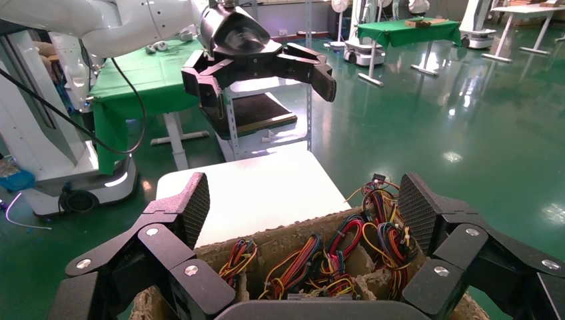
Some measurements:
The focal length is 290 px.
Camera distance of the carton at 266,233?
That's 44.5 centimetres.
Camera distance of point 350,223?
That's 46.1 centimetres.
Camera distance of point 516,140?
That's 230.6 centimetres.
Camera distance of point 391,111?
That's 284.8 centimetres.
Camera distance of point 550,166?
That's 200.2 centimetres.
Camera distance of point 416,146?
That's 229.3 centimetres.
